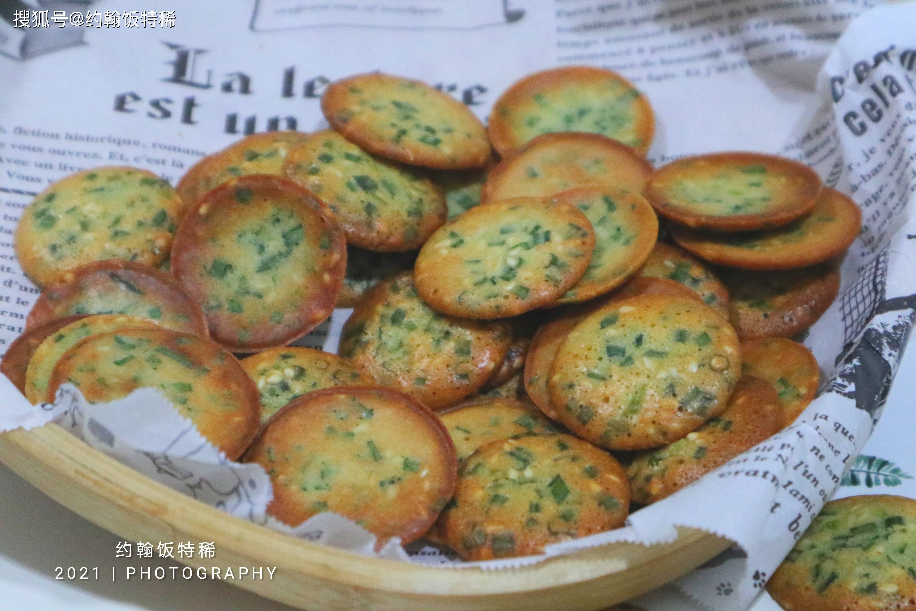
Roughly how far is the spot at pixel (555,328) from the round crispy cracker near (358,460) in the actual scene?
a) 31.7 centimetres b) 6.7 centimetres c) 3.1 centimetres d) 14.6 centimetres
b
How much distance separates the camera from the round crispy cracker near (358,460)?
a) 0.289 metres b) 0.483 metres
a
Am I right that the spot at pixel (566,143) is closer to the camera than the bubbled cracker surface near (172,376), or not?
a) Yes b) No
b
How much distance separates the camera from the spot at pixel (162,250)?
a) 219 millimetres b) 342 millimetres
b
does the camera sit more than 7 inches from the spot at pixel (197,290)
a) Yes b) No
a
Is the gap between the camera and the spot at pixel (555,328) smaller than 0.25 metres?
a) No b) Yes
a
